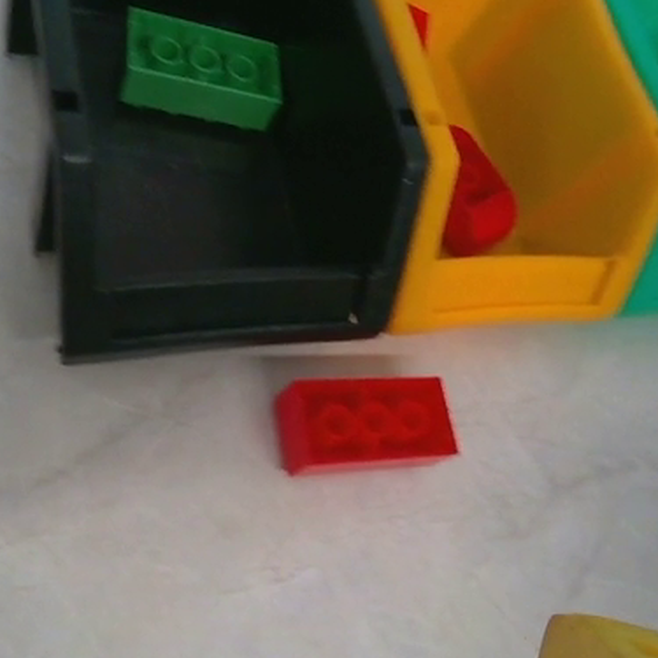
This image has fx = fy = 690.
Q1. If this image were rotated 180 degrees, which side of the gripper would the red lego seen at x=365, y=423 be on, right or left?
A1. left

Q2. Is more or less of the black container seen at x=204, y=234 found on the photo's left half than on its right half?
A2. more

